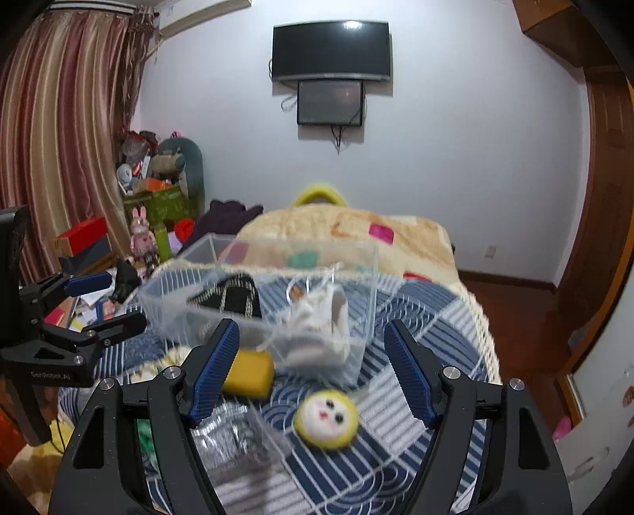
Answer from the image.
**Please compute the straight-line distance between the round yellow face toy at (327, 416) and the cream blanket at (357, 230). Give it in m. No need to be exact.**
0.66

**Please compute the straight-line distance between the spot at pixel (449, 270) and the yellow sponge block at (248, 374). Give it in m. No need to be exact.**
0.67

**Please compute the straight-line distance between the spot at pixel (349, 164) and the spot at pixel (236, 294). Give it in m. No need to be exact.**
1.39

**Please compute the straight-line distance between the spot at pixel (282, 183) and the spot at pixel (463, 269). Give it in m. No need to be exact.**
1.46

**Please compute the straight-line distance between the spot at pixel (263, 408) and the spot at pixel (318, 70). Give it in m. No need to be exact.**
1.60

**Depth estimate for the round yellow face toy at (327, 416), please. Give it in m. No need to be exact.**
0.15

